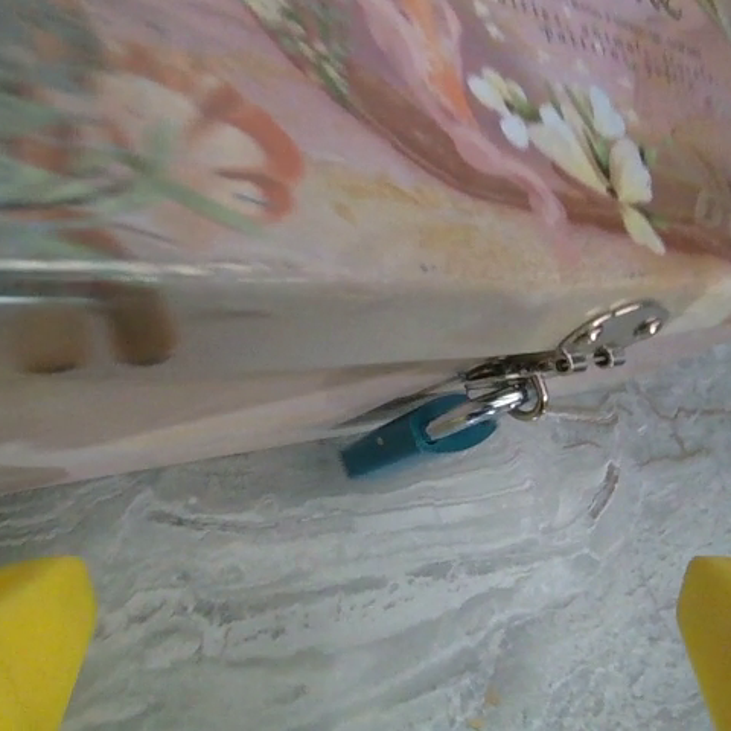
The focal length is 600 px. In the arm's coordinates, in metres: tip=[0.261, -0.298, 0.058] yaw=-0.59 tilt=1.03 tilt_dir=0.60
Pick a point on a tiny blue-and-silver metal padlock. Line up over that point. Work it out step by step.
Tiny blue-and-silver metal padlock: at (418, 437)
Where the gripper would land: (278, 611)
Gap right in the image ≈ 0.012 m
Gap up in the image ≈ 0.030 m
Image right, in the arm's axes = (cos(yaw), sin(yaw)) = (cos(-0.59), sin(-0.59)) = (0.831, -0.556)
Image up, in the arm's axes = (-sin(yaw), cos(yaw)) = (0.556, 0.831)
Move = gap right · image right + gap up · image up = 0.012 · (0.831, -0.556) + 0.030 · (0.556, 0.831) = (0.027, 0.018) m
Goal = tip + move = (0.261, -0.298) + (0.027, 0.018) = (0.288, -0.280) m
Length of the move = √(0.027² + 0.018²) = 0.032 m
Lined up to begin with (within 0.02 m)? 0.032 ≥ 0.02, so no
